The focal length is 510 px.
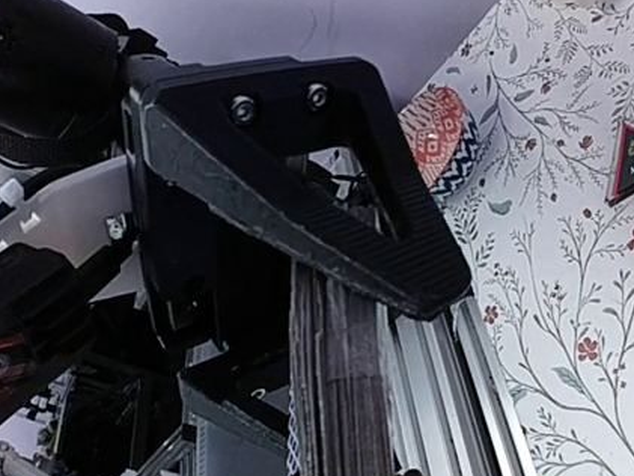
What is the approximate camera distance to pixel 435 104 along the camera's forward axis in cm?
44.5

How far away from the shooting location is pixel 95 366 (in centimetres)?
338.3

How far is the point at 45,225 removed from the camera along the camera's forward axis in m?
0.137

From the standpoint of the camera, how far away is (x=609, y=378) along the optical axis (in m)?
0.264

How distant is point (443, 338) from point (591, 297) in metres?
0.136

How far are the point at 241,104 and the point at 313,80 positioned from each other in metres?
0.021

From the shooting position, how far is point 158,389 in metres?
3.529

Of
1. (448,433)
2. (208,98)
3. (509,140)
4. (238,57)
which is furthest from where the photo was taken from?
(238,57)

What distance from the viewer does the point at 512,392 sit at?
324mm

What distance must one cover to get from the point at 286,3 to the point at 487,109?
276 millimetres

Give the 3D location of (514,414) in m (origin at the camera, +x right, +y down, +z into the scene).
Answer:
(0.131, 0.120, 0.314)

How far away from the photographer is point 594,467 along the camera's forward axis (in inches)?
9.76

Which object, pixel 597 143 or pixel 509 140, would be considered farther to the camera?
pixel 509 140

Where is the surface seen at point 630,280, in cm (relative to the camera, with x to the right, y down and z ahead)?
(19.3, 2.7, 27.6)

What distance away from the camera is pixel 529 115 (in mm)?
410

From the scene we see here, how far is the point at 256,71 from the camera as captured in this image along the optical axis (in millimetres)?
138

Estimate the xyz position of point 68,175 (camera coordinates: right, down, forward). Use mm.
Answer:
(-76, -19, 144)

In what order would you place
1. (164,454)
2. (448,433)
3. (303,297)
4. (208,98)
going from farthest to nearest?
(164,454) > (448,433) > (208,98) > (303,297)

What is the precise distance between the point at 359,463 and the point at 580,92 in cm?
38.8

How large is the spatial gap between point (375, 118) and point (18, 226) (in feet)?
0.344

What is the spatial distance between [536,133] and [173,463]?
0.766 m

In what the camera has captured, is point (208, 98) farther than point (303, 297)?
Yes
